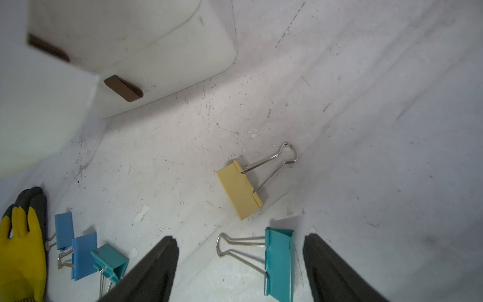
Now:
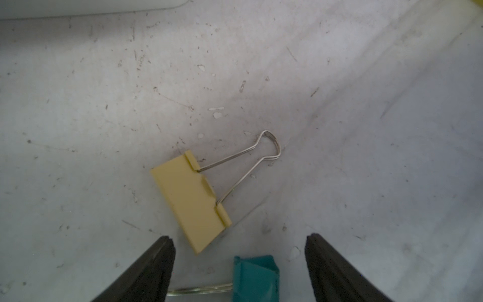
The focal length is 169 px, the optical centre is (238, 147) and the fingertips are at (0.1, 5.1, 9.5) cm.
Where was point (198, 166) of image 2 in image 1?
[242, 170]
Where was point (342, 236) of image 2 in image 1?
[355, 223]
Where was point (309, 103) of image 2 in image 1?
[321, 117]
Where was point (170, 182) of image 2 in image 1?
[226, 179]
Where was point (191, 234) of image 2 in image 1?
[239, 210]
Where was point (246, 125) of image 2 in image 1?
[273, 140]
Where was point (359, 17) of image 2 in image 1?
[372, 30]
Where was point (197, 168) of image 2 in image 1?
[241, 171]
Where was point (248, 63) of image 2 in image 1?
[272, 95]
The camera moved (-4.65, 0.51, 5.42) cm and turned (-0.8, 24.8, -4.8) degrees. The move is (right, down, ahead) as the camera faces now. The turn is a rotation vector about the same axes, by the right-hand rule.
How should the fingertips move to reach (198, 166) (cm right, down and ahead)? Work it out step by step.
Same point in image 1: (242, 170)
Lens distortion: small
Corrected for the turn = (242, 170) rotated by (0.8, -24.8, 4.8) degrees = (163, 167)
Parallax in x = 163 - 198 = -35 px
Pixels from centre = 163 - 238 = -75 px
Depth = (focal length × move right - pixels from centre × move ahead) / parallax = (169 × (-4.65) - (-75) × 5.42) / (-35) = (-785.85 - (-406.5)) / (-35) = -379.35 / (-35) = 10.8 cm
Right of the camera = (x - centre x) × depth / focal length = (198 - 238) × 10.8 / 169 = -2.6 cm
Down from the camera = (y - centre y) × depth / focal length = (166 - 147) × 10.8 / 169 = 1.2 cm
From the fingertips = (right, down, depth) - fingertips = (-2.6, 1.2, 10.8) - (0.1, 5.1, 9.5) = (-2.7, -3.9, 1.3) cm
Is that point where the fingertips would close? no
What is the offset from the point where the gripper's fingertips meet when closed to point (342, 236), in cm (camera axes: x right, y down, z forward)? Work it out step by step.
Same point in image 1: (355, 223)
Lens distortion: small
Corrected for the turn = (355, 223) rotated by (0.8, -24.8, 4.8) degrees = (262, 214)
Parallax in x = 262 - 342 = -80 px
Pixels from centre = 262 - 238 = 24 px
Depth = (focal length × move right - pixels from centre × move ahead) / parallax = (169 × (-4.65) - 24 × 5.42) / (-80) = (-785.85 - 130.08) / (-80) = -915.93 / (-80) = 11.4 cm
Right of the camera ≈ 7.1 cm
Down from the camera ≈ 5.6 cm
From the fingertips = (right, down, depth) - fingertips = (7.1, 5.6, 11.4) - (0.1, 5.1, 9.5) = (7.0, 0.5, 1.9) cm
Is that point where the fingertips would close? no
